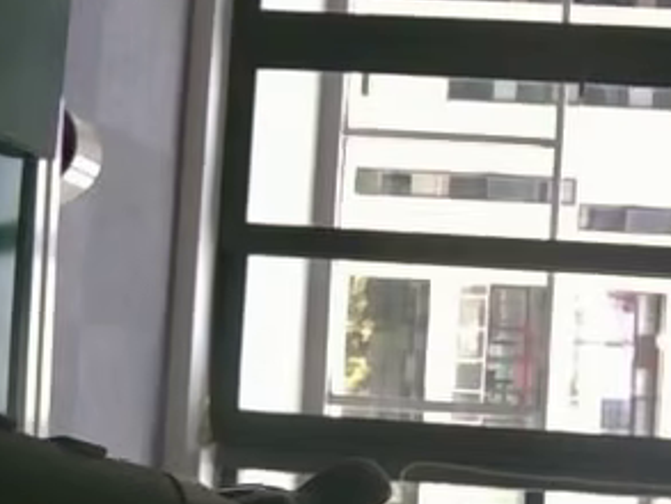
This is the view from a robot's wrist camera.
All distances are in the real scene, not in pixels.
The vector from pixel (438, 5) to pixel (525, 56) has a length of 0.3 meters.
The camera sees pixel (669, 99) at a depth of 2.5 meters.
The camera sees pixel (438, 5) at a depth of 2.7 meters.
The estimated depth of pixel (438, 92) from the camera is 2.7 meters.
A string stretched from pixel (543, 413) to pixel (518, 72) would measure 0.9 meters.
